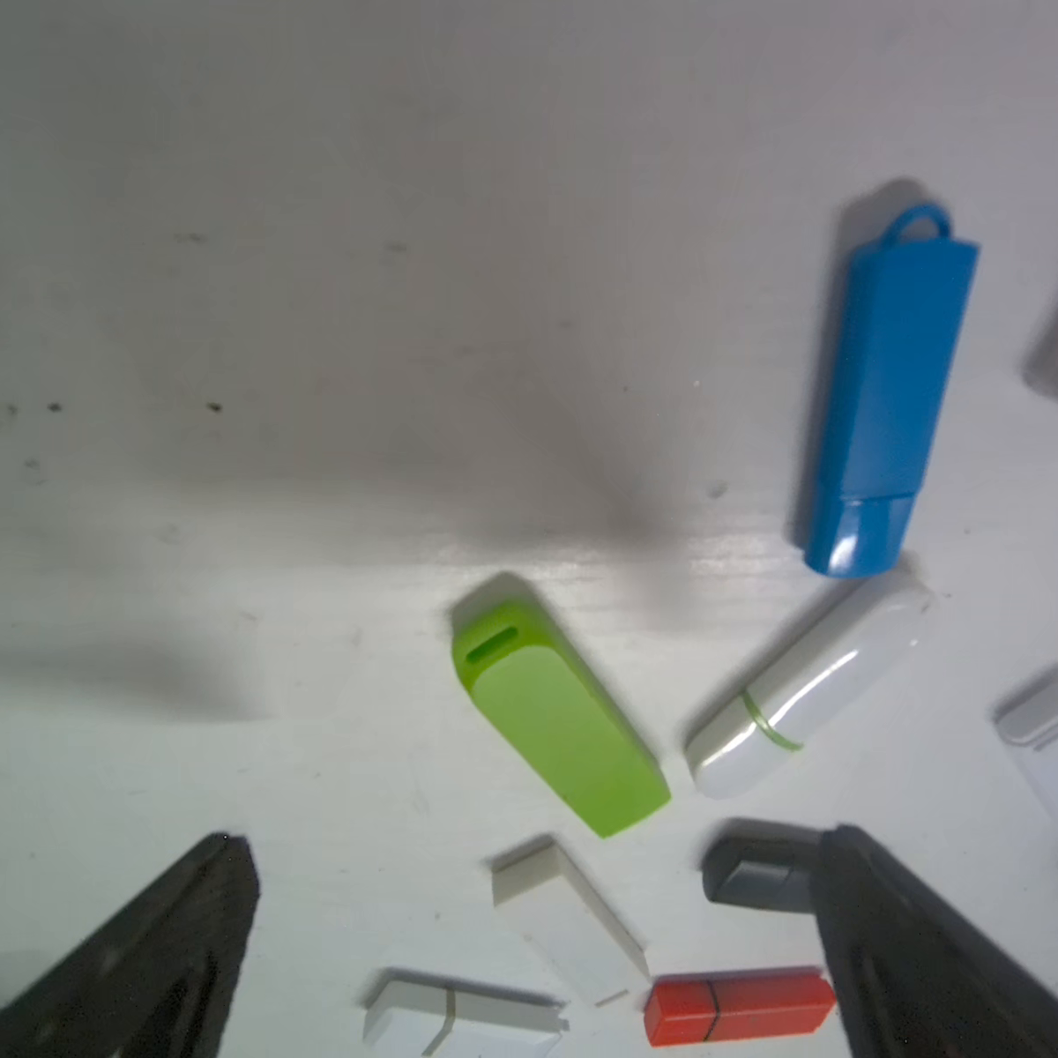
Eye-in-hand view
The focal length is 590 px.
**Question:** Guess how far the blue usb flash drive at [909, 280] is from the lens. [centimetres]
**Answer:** 8.2 centimetres

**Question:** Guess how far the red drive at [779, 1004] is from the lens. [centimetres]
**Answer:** 17.4 centimetres

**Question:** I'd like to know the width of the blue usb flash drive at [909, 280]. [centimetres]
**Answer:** 1.7 centimetres

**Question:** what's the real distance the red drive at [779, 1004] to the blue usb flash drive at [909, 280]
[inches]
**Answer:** 7.4 inches

